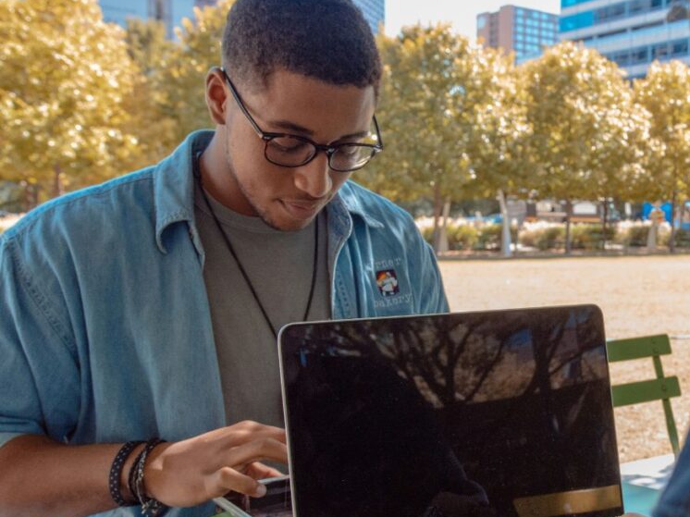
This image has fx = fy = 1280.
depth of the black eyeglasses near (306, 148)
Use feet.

4.1 feet

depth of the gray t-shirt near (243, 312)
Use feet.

4.2 feet

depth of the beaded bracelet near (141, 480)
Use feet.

3.5 feet

